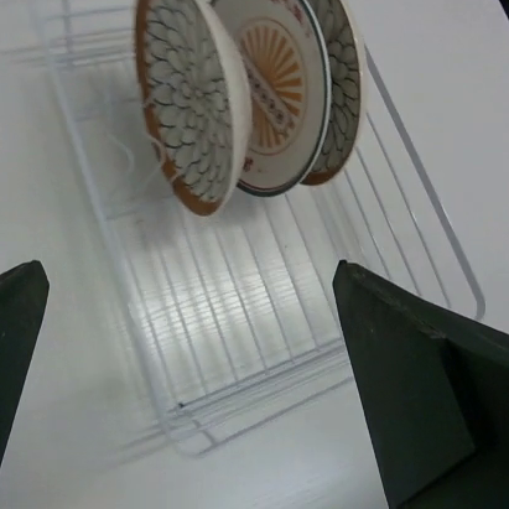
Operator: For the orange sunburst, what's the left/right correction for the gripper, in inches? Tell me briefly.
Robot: Estimate: 2.7 in right.
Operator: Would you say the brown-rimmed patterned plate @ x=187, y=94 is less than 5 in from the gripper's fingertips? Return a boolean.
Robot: false
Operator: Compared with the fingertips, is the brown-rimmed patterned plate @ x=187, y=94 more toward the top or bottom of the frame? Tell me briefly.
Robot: The brown-rimmed patterned plate @ x=187, y=94 is nearer the top of the frame than the fingertips.
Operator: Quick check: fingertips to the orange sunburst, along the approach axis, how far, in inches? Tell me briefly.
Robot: Approximately 11.8 in.
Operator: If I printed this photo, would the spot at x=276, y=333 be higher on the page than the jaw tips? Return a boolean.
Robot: False.
